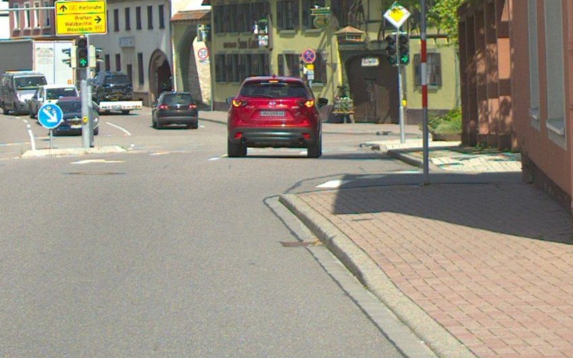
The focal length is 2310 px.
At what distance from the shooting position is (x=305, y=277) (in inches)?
651

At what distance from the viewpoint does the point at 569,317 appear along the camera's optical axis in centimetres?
1326

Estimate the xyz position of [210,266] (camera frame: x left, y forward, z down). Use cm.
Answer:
(57, 1724, 65)

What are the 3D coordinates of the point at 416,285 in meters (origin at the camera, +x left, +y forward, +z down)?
(-0.87, 15.54, 0.71)

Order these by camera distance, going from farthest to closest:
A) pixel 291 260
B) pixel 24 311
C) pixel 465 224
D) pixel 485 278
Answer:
pixel 465 224, pixel 291 260, pixel 485 278, pixel 24 311

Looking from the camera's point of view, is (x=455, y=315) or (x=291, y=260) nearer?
(x=455, y=315)

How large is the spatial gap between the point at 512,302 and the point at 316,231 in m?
6.86

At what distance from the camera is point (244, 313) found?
1404 cm

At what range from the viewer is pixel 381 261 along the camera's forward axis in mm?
16876

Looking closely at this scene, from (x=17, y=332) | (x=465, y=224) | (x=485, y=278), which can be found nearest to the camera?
(x=17, y=332)

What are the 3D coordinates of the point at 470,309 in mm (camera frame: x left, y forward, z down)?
(-1112, 14044, 779)

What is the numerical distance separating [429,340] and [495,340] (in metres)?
0.55

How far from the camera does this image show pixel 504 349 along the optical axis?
11.9m

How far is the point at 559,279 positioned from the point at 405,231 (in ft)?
13.3

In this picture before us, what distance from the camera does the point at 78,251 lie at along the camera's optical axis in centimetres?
1850

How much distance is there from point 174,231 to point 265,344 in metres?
8.39

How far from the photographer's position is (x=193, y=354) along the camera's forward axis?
1204cm

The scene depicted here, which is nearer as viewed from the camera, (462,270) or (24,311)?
(24,311)

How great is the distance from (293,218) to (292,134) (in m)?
22.7

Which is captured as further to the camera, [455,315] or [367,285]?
[367,285]

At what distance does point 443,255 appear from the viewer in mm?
17071

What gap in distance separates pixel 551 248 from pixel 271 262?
7.14 feet

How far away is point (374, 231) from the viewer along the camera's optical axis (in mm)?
19537
